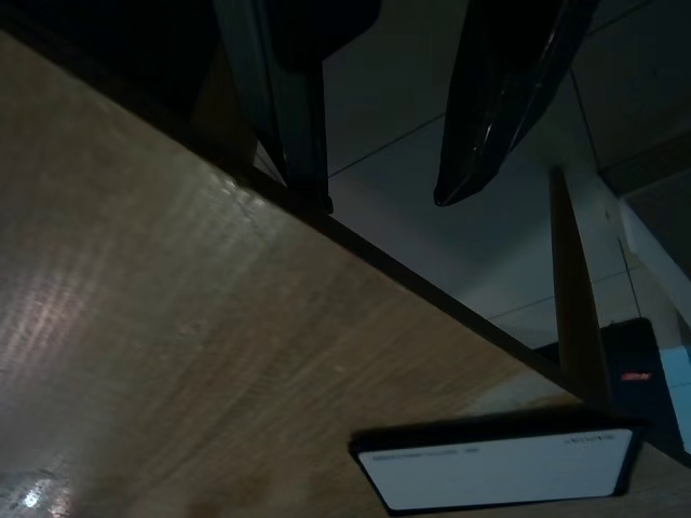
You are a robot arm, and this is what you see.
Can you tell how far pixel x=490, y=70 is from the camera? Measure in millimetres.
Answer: approximately 70 millimetres
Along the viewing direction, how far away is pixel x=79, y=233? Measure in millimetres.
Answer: approximately 102 millimetres
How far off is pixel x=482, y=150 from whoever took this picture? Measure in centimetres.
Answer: approximately 8.2 centimetres
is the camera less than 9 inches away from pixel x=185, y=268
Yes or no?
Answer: yes
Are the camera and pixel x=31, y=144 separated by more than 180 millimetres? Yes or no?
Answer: no
